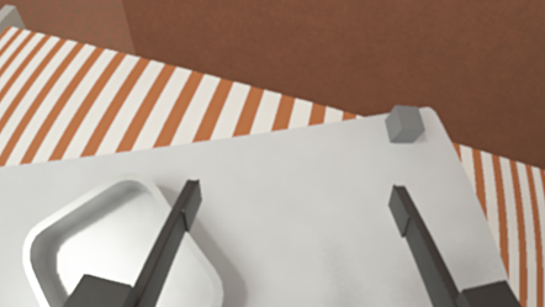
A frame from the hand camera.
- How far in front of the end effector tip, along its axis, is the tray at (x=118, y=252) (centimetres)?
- 5.7 centimetres
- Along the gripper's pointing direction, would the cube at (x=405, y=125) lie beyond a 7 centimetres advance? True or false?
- true
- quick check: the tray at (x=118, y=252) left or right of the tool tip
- left
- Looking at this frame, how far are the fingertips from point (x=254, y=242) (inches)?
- 5.7 inches
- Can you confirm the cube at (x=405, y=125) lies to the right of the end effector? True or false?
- true
